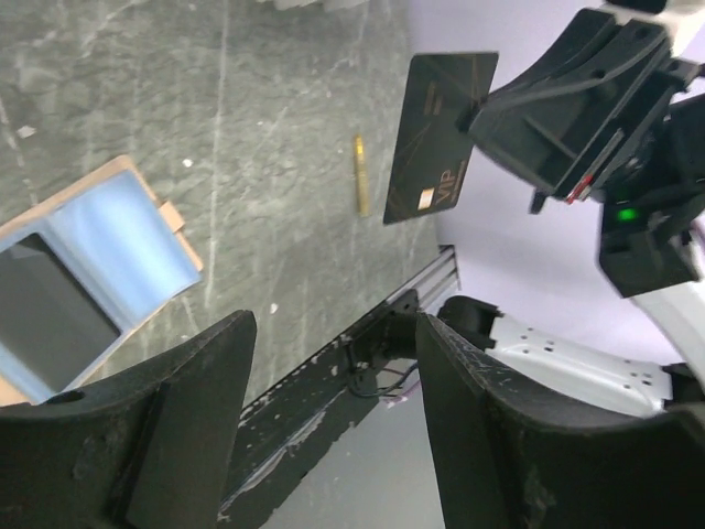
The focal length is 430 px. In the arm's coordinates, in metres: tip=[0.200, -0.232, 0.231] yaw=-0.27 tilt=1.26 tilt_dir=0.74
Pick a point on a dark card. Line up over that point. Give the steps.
Dark card: at (446, 83)
Spot straight below the gripper: (63, 309)
Offset right in the image ~ 0.053 m
Offset up in the image ~ 0.104 m
Image right, in the arm's axes = (cos(yaw), sin(yaw)) = (cos(-0.27), sin(-0.27)) = (0.964, -0.267)
Image up, in the arm's axes = (-sin(yaw), cos(yaw)) = (0.267, 0.964)
Move = offset right * image right + offset up * image up = 0.053 * (0.964, -0.267) + 0.104 * (0.267, 0.964) = (0.079, 0.086) m
Goal = tip + move = (0.200, -0.232) + (0.079, 0.086) = (0.279, -0.146) m
Distance to move = sqrt(0.079**2 + 0.086**2) = 0.117 m
Already lined up (within 0.02 m)? 0.117 >= 0.02, so no
